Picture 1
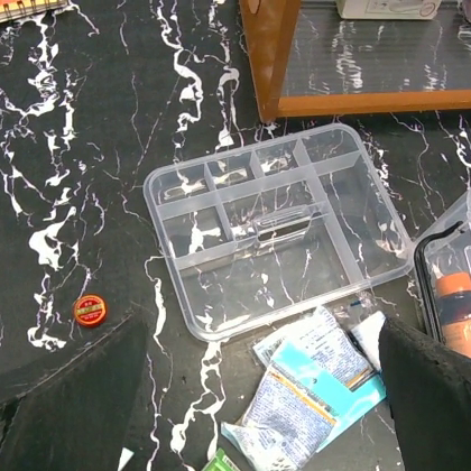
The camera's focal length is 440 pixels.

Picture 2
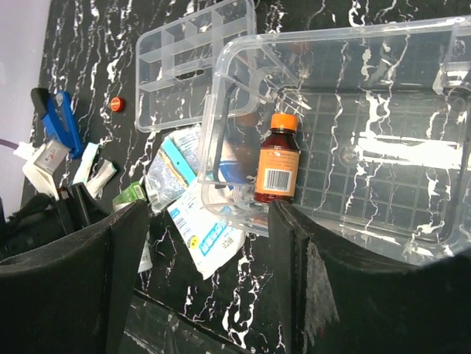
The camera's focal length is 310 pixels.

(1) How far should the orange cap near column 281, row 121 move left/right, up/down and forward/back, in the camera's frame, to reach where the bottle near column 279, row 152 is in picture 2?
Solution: Left by 0.003 meters, then down by 0.034 meters, then back by 0.007 meters
